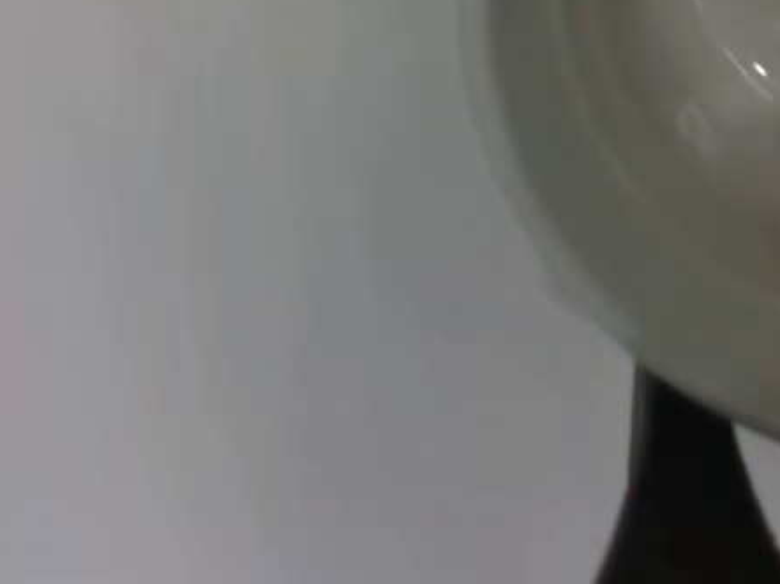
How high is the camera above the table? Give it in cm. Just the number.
19.5

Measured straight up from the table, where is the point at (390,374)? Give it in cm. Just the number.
0.0

